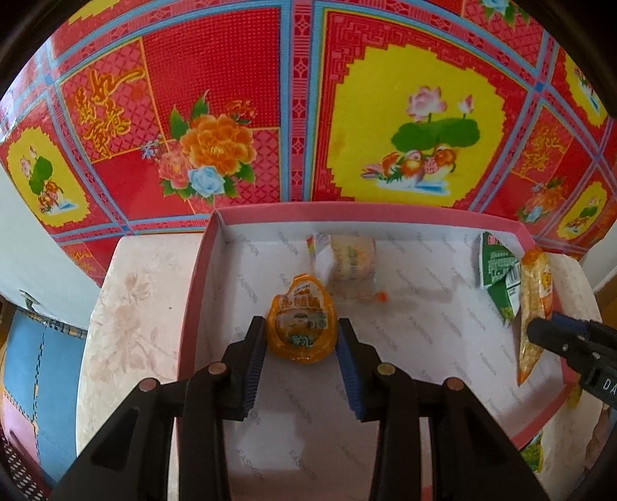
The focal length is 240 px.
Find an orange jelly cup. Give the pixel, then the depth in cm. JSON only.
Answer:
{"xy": [301, 318], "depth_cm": 11.3}

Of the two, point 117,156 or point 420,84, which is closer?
point 420,84

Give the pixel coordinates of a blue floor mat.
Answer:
[30,377]

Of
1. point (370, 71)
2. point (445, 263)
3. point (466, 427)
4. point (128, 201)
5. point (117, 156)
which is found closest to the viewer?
point (466, 427)

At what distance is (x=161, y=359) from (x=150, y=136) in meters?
0.13

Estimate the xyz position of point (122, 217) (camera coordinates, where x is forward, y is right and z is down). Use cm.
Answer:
(15.0, -14.3, -3.6)

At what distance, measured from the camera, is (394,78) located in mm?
80

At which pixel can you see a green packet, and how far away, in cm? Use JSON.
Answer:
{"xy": [497, 270], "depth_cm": 13.0}

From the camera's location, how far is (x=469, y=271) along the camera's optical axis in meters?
0.15

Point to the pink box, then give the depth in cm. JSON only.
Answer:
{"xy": [193, 293], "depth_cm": 10.9}

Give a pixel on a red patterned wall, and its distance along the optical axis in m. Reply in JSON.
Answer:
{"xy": [231, 116], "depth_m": 0.098}

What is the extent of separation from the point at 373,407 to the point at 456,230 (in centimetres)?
16.3

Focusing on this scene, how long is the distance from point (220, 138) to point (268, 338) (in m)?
0.11

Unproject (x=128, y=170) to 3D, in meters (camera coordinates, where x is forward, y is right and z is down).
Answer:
(0.114, -0.110, -0.060)

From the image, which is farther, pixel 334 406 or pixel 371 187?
pixel 371 187

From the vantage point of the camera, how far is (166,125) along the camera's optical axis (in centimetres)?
9.5

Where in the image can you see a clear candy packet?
(352, 266)

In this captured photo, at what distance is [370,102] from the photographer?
9.3cm

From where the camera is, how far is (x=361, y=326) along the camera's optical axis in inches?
5.15

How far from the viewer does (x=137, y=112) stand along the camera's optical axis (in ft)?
0.28

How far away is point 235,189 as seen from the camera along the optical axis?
0.14 meters

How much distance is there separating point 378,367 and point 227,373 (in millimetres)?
54

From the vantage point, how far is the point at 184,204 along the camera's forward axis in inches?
5.79
